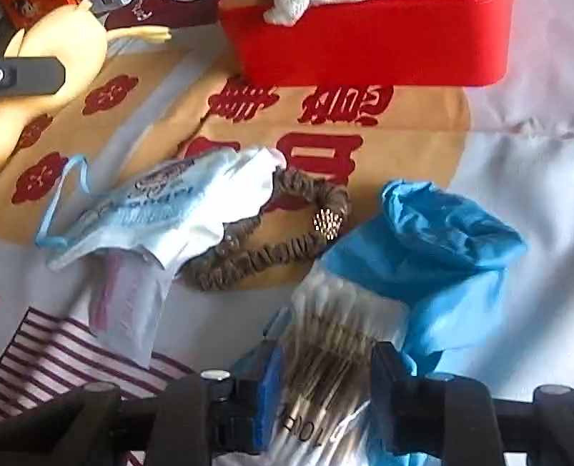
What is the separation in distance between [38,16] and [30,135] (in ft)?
7.185

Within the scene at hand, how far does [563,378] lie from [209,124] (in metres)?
0.260

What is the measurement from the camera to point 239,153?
0.255 metres

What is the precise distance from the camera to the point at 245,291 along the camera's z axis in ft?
0.807

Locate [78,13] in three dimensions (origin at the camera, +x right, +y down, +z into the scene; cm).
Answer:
(-10.5, -10.8, 23.5)

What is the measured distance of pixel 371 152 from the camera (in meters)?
0.276

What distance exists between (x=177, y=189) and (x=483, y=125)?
163 millimetres

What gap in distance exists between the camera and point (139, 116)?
385 mm

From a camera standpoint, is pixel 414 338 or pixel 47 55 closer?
pixel 414 338

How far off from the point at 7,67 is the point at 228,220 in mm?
121

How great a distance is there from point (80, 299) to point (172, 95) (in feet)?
0.601

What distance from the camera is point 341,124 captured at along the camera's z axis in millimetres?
302

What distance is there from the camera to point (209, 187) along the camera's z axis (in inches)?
9.03

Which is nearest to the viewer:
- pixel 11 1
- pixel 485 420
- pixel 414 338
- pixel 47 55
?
pixel 485 420

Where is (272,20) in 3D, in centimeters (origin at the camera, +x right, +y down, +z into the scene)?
(-0.9, -11.8, 27.9)

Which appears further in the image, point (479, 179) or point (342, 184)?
point (342, 184)

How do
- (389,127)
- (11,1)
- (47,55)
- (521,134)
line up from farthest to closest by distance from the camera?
(11,1)
(389,127)
(521,134)
(47,55)

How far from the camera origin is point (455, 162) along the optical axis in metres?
0.252

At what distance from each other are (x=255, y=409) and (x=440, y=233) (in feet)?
0.357

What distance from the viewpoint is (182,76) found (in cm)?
40.9

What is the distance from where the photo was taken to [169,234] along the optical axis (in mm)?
220

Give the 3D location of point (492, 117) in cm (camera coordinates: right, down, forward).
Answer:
(11.2, -6.3, 27.1)

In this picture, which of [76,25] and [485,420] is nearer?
[485,420]
